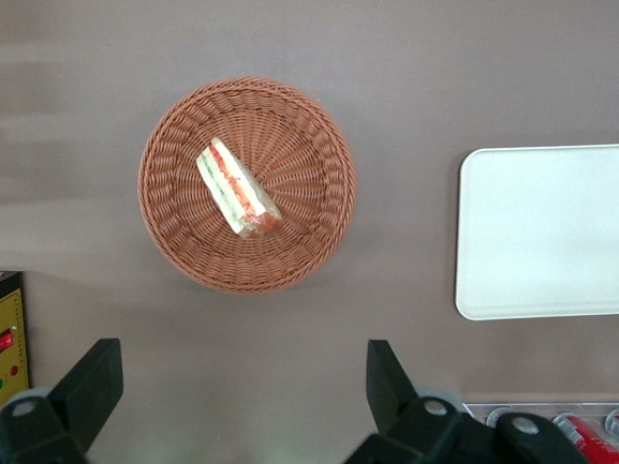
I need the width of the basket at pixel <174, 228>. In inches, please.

About 11 in

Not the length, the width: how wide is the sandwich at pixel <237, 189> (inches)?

About 2 in

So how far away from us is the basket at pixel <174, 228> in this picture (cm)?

About 60 cm

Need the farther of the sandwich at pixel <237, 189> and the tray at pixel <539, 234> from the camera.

The tray

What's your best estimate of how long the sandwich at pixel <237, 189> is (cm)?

About 13 cm

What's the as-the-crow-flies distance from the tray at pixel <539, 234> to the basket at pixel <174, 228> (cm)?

About 55 cm

